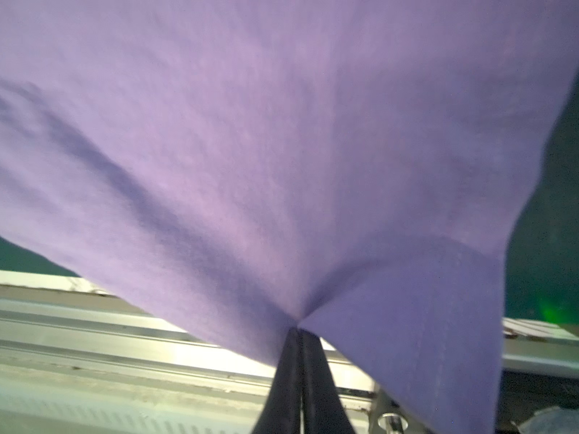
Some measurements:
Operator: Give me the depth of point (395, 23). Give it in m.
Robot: 0.06
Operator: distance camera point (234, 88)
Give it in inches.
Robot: 3
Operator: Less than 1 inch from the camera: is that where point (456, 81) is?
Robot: nope
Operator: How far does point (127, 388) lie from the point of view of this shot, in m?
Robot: 0.19
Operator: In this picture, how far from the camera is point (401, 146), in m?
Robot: 0.08
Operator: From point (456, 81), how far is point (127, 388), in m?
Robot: 0.26
